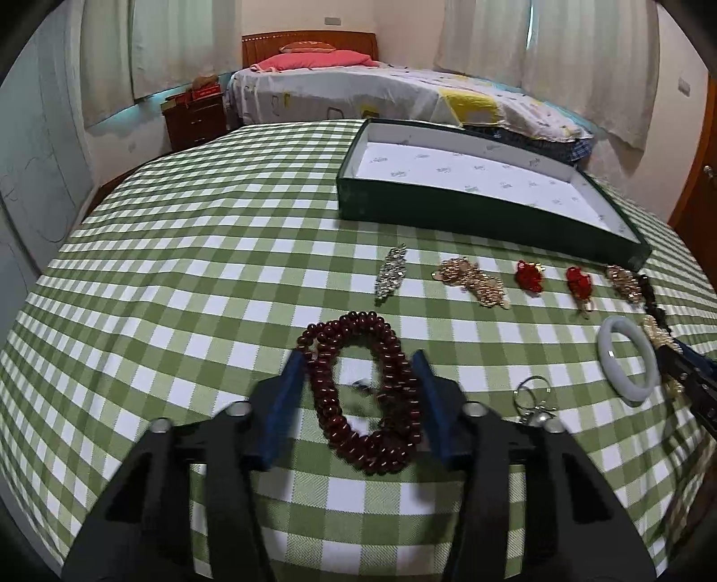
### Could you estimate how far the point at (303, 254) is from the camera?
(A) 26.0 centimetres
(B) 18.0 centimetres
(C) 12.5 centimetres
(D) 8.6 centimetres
B

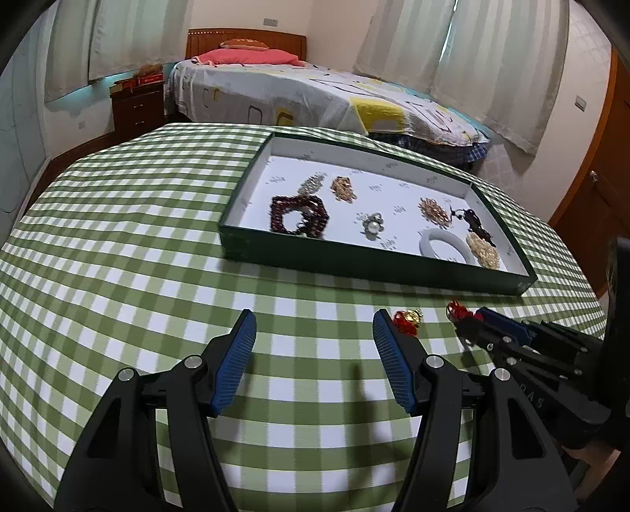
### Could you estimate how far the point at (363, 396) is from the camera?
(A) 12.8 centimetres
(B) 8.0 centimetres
A

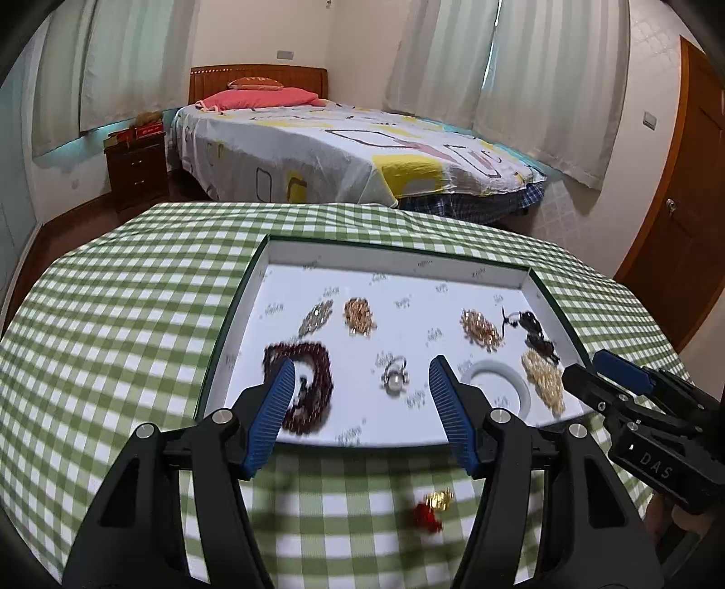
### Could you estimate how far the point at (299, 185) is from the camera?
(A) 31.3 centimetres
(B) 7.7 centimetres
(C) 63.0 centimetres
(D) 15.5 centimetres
C

